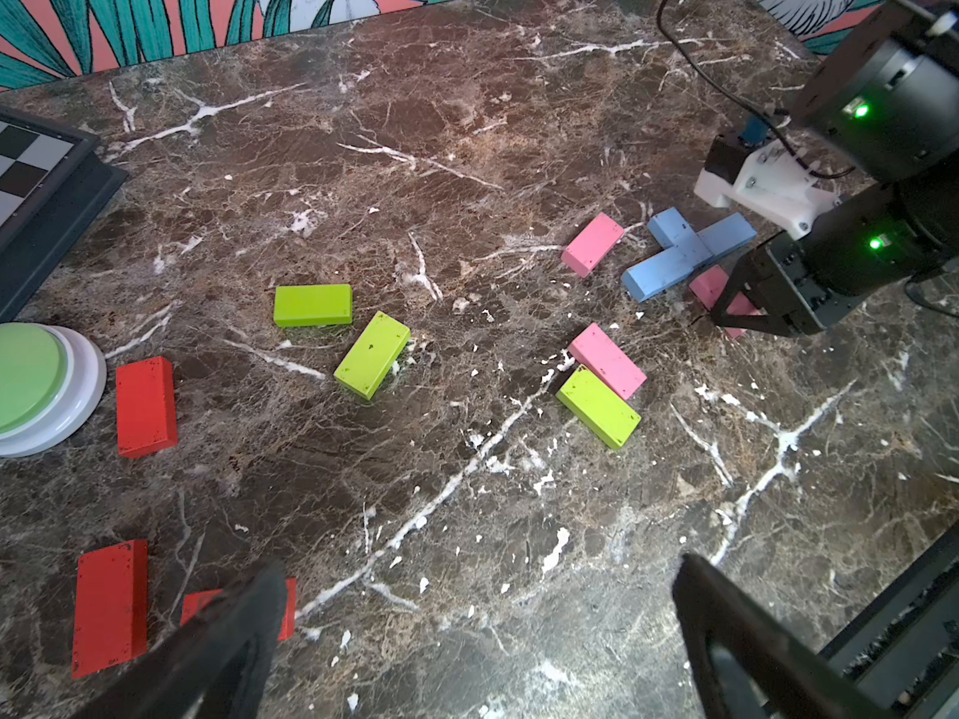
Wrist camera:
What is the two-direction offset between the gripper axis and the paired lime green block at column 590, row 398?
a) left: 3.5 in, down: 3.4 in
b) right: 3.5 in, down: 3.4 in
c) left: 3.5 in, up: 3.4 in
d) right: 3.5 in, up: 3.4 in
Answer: b
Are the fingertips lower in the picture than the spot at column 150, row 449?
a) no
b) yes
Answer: b
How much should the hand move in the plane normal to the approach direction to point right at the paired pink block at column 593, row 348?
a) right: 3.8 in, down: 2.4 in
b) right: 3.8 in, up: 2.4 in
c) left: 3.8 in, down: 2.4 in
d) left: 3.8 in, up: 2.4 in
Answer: a
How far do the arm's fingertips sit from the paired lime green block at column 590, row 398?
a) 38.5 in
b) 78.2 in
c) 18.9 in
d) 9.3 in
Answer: d
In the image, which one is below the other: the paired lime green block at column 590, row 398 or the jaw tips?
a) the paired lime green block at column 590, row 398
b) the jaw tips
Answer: b
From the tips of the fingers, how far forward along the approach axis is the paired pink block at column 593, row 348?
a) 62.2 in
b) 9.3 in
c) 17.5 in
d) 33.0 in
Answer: b
